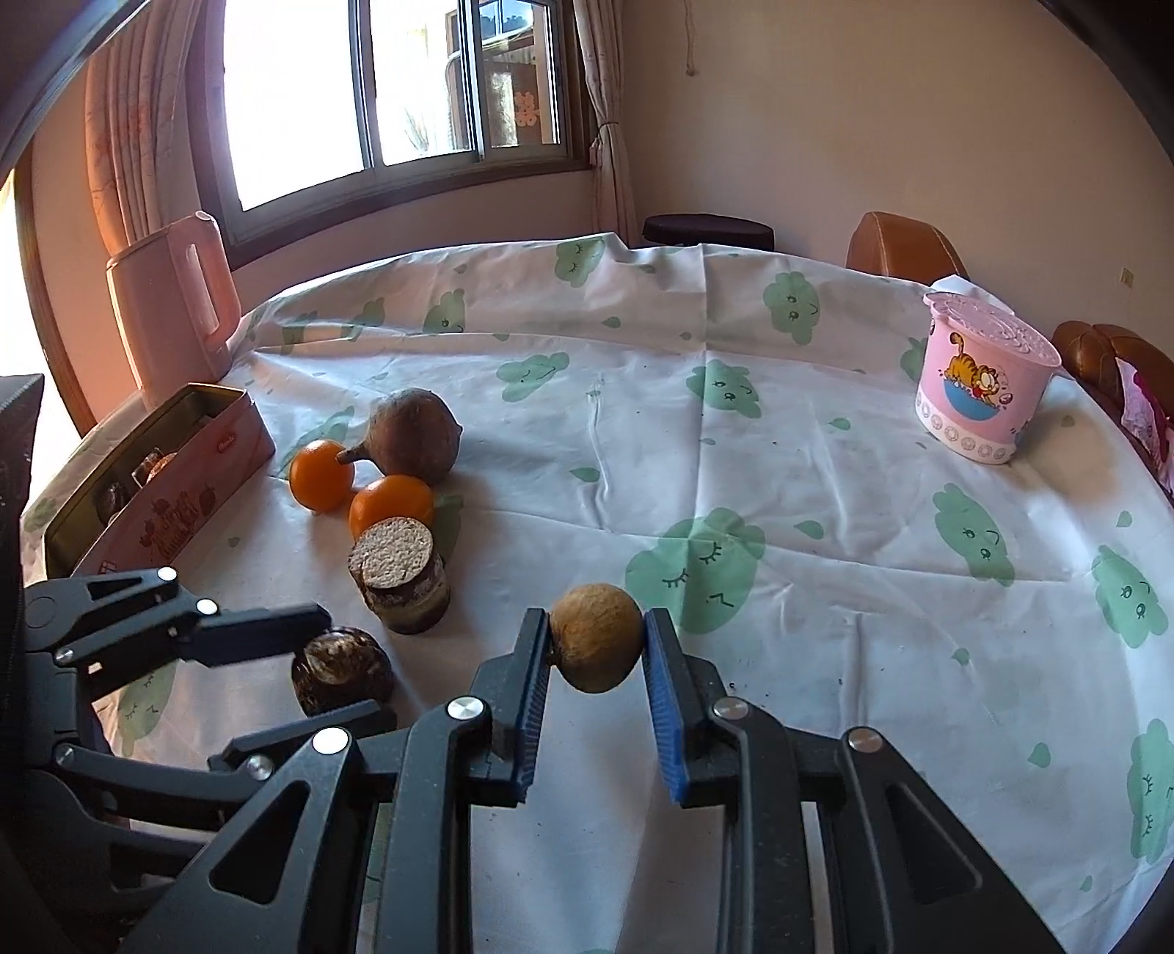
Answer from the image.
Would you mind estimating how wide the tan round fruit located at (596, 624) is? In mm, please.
Somewhere near 22 mm.
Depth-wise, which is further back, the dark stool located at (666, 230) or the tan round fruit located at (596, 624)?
The dark stool is further.
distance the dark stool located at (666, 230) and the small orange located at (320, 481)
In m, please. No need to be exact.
1.95 m
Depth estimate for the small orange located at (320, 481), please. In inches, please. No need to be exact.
It's 7 in away.
